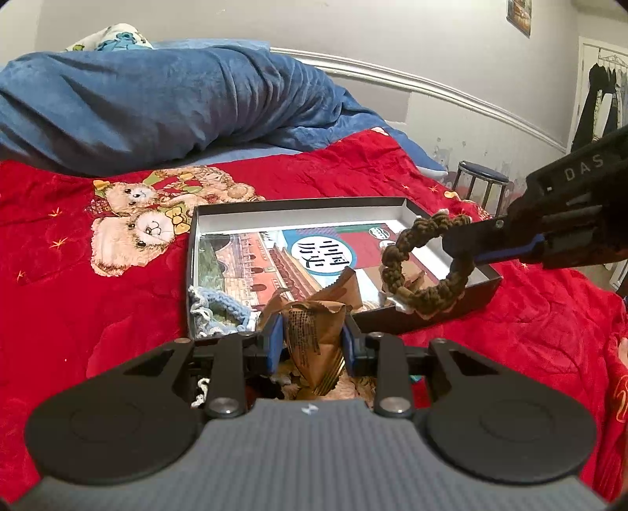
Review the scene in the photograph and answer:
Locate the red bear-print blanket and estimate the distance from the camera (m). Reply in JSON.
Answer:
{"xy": [98, 283], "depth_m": 0.251}

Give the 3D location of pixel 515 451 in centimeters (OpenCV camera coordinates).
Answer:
(4.0, 3.9, 3.6)

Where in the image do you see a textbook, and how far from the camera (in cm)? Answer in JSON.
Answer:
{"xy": [314, 251], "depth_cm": 35.2}

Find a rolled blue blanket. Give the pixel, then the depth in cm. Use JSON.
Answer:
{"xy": [164, 102], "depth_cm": 49.8}

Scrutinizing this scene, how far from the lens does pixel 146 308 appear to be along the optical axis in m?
0.242

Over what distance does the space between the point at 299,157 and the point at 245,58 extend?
0.970 ft

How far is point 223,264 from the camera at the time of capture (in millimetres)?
310

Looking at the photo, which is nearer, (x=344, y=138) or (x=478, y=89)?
(x=344, y=138)

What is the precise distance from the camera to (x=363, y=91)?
3.959 feet

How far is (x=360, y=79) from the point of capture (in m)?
1.170

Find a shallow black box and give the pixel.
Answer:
(457, 311)

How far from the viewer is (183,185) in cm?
49.4

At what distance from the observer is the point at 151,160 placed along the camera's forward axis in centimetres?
56.2

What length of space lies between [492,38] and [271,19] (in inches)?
53.70

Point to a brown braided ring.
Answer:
(416, 263)

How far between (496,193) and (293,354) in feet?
5.834

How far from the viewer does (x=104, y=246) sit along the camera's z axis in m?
0.305

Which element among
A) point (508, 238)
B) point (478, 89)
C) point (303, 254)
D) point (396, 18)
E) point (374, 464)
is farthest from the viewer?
point (478, 89)

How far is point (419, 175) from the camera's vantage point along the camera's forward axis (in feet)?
2.124

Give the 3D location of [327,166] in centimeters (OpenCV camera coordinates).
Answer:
(3.9, -19.4, 66.1)

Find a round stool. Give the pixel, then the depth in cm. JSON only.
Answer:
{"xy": [483, 175], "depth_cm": 126.8}

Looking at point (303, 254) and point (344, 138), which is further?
point (344, 138)

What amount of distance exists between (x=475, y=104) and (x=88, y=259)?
190.4cm
